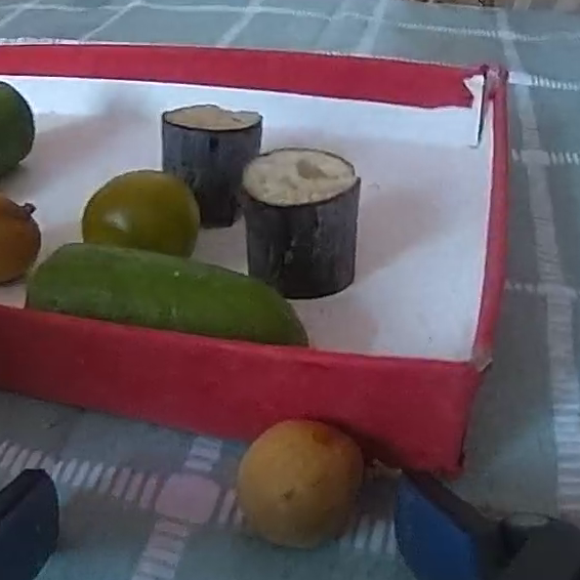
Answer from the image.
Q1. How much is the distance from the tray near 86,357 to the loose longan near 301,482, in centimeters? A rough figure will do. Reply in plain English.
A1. The straight-line distance between the tray near 86,357 and the loose longan near 301,482 is 6 centimeters.

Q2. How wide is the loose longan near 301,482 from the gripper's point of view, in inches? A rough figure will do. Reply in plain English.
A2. The real width of the loose longan near 301,482 is roughly 1 inch.

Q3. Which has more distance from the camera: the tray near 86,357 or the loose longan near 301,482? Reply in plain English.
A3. For the loose longan near 301,482 versus the tray near 86,357, the deeper object is the tray.

